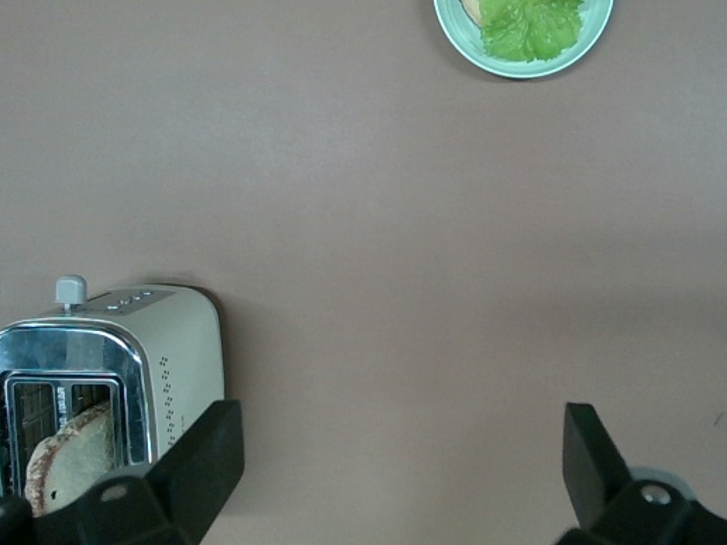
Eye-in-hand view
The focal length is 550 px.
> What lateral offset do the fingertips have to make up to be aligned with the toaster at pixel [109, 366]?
Left 281 mm.
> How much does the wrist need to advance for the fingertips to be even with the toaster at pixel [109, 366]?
Roughly 310 mm.
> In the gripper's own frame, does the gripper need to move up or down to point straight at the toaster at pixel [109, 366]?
Down.
